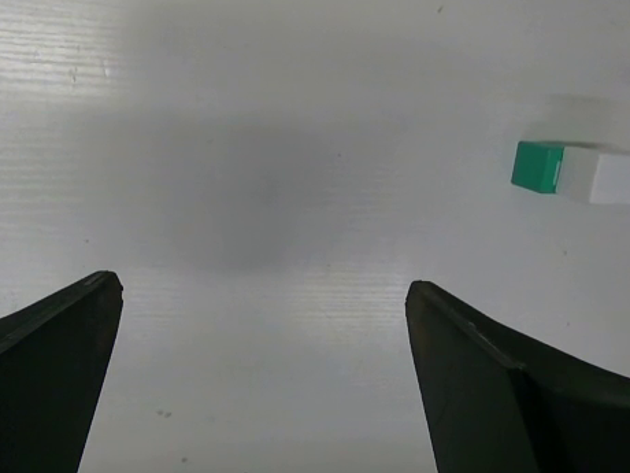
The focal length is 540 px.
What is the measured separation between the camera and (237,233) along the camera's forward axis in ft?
1.060

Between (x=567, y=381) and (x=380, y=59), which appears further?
(x=380, y=59)

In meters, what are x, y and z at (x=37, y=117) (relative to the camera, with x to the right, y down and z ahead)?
(-0.144, -0.062, 0.270)

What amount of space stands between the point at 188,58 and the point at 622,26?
287mm

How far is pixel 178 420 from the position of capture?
0.349 metres

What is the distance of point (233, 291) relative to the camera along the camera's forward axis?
333 mm

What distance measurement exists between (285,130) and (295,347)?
14.3cm

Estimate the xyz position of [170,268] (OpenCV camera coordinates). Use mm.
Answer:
(-86, 19, 316)

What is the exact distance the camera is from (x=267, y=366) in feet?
1.172

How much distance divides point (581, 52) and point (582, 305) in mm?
189

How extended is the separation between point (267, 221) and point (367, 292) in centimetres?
8.7

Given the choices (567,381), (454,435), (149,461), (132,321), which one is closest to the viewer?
(567,381)

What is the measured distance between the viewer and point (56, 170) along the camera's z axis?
0.280 metres

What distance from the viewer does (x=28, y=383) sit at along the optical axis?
0.095m

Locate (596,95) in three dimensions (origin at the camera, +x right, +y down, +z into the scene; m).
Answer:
(0.191, -0.096, 0.374)

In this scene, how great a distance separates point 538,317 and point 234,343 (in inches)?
9.18

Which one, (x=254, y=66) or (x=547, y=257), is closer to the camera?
(x=254, y=66)

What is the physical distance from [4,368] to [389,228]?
28.7 cm

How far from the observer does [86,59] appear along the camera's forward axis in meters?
0.269

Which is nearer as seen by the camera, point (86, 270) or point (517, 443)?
point (517, 443)

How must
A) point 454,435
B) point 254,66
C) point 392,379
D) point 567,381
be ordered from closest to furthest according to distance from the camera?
point 567,381 < point 454,435 < point 254,66 < point 392,379

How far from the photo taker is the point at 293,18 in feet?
0.971

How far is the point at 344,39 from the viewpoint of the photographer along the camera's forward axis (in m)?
0.309
